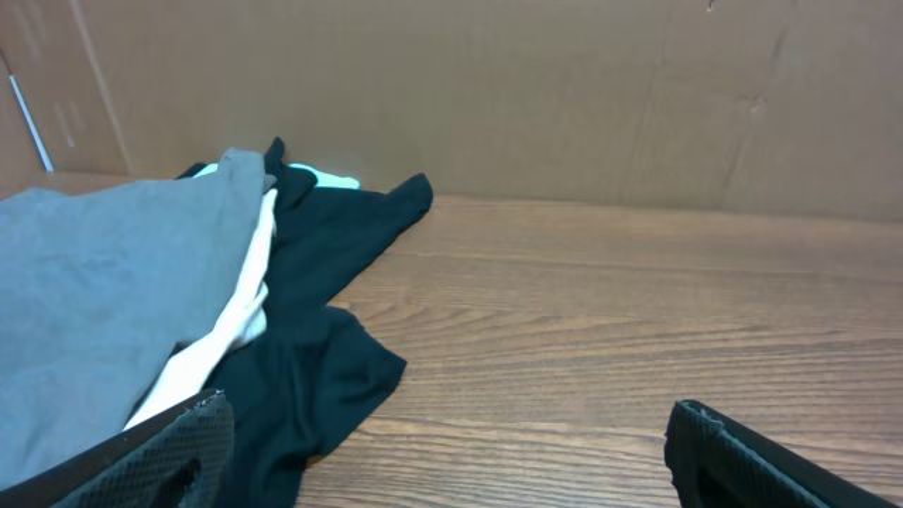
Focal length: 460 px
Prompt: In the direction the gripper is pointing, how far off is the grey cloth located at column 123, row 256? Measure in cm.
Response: Roughly 22.5 centimeters ahead of the tips.

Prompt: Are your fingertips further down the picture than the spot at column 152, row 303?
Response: Yes.

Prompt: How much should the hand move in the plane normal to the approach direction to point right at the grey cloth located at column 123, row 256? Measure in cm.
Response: It's 24.0 centimeters left and 7.4 centimeters down.

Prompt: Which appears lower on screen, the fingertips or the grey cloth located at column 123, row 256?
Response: The fingertips are lower in the image.

